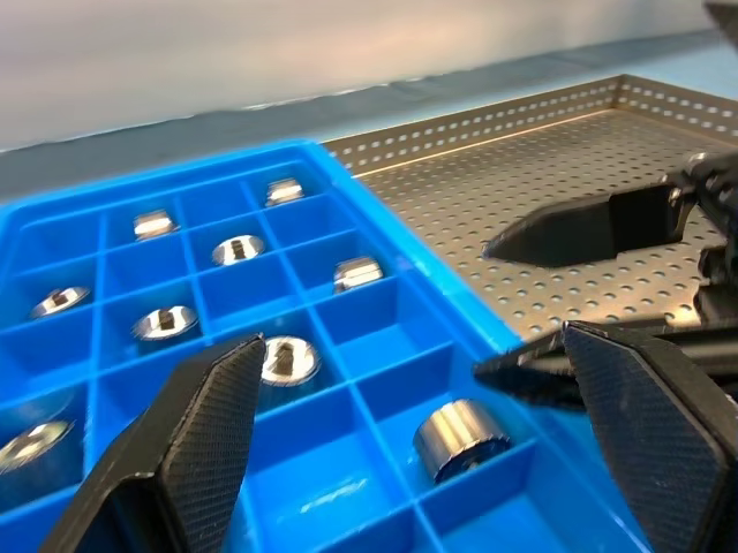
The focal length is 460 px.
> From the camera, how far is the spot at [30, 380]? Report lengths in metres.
I'd say 0.236 m.
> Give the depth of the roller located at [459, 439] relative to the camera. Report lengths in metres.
About 0.169 m from the camera.
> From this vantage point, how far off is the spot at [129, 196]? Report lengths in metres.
About 0.316 m from the camera.
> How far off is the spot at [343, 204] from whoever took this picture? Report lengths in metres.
Its depth is about 0.304 m.
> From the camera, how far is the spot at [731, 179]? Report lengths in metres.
Close to 0.149 m.
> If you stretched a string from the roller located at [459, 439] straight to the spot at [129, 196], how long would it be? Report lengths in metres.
It comes to 0.276 m.
